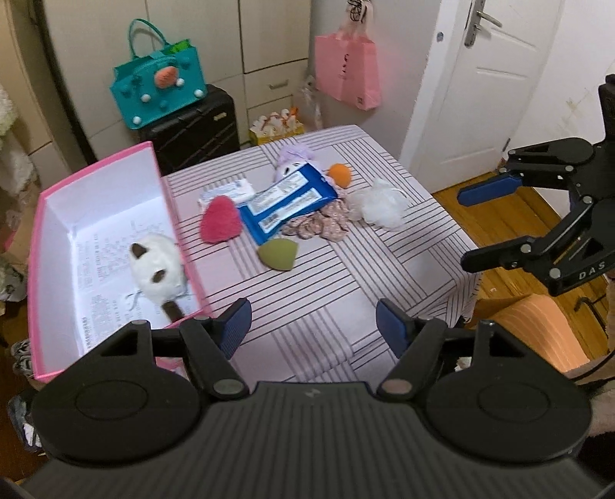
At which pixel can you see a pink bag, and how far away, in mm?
(348,69), 914 mm

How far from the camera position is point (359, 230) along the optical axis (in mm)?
405

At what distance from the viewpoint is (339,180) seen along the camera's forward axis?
433 millimetres

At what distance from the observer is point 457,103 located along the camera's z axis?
0.894 m

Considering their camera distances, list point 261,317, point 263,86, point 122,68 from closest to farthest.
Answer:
point 261,317 < point 122,68 < point 263,86

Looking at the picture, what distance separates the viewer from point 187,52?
2.226 ft

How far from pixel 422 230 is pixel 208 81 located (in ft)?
3.289

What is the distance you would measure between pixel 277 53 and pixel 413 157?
2.388 feet

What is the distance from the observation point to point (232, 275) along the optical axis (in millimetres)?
352

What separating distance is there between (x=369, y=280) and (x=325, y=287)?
0.193ft

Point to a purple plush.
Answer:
[293, 157]

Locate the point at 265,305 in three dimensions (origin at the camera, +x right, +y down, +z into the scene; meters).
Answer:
(-0.053, 0.081, 0.331)

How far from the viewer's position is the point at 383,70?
2.799 feet

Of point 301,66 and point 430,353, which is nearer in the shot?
point 430,353

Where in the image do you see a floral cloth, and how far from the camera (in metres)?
(321,227), 0.381 metres

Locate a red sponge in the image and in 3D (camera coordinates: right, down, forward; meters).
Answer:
[220,225], at (-0.117, -0.016, 0.361)

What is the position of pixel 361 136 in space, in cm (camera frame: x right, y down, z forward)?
(10.3, -20.3, 54.9)

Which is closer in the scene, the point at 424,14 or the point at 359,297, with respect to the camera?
the point at 359,297

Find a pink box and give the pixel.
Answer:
(168, 214)

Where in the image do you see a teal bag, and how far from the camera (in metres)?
(157, 90), 0.705 metres

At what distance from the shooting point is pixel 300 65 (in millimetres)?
1168

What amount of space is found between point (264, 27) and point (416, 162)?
83.8 cm

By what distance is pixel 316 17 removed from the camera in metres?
0.982
